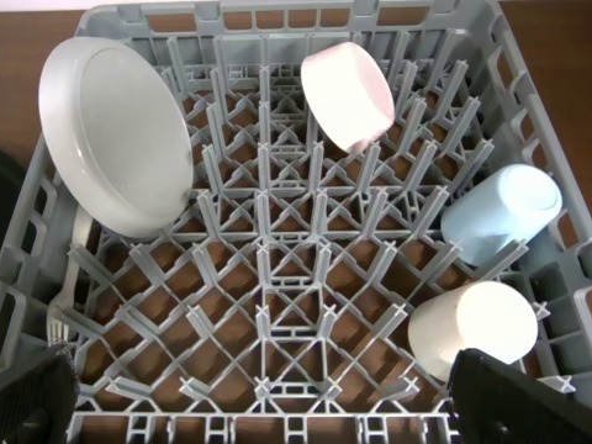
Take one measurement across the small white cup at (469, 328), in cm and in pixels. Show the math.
Real size ≈ 9.9 cm
Edge pixels: (409, 345), (533, 311)
Size in the image = √((533 - 409)² + (345 - 311)²) = 129 px
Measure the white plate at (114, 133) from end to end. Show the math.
Real size ≈ 16.9 cm
Edge pixels: (62, 42), (167, 223)
Size in the image = √((167 - 62)² + (223 - 42)²) = 209 px
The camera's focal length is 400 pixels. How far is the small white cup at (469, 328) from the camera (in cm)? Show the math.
Depth = focal length · real size / size in the image = 400 · 9.9 / 129 = 30.7 cm
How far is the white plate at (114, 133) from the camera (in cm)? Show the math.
Depth = focal length · real size / size in the image = 400 · 16.9 / 209 = 32.3 cm
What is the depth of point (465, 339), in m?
0.28
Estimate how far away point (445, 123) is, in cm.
48.7
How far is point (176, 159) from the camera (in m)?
0.41
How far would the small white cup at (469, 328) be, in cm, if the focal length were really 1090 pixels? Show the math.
Depth = focal length · real size / size in the image = 1090 · 9.9 / 129 = 83.7 cm
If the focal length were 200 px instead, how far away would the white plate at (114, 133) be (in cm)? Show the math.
Depth = focal length · real size / size in the image = 200 · 16.9 / 209 = 16.2 cm
